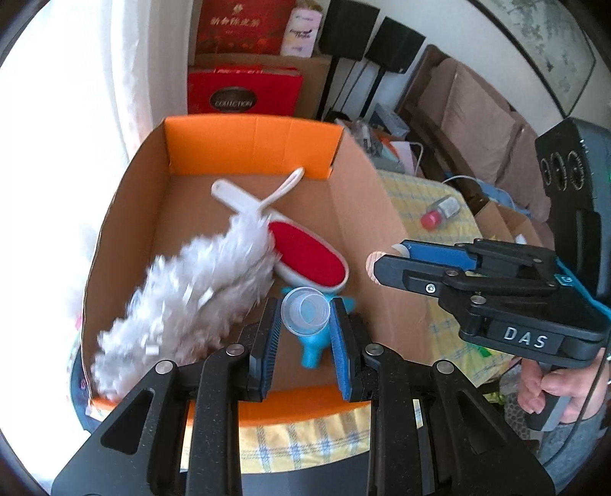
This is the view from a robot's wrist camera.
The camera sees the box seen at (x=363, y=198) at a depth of 26.2cm.
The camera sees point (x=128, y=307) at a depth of 12.3cm.
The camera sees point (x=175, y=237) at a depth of 24.6cm.
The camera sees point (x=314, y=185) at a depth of 33.8cm.
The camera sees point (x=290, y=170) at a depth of 32.5cm.
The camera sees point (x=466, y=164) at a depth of 64.2cm.
